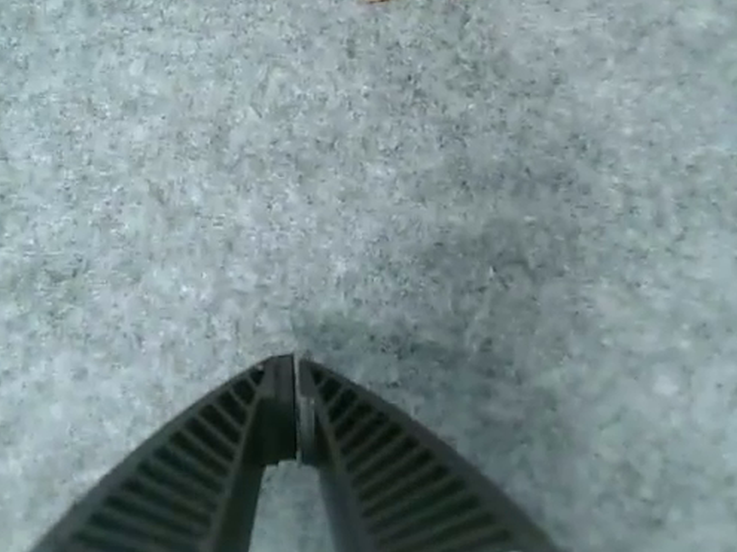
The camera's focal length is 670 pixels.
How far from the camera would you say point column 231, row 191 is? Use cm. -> ~17.5 cm
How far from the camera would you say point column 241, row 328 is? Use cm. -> ~16.4 cm
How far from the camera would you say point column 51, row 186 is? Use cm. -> ~17.1 cm
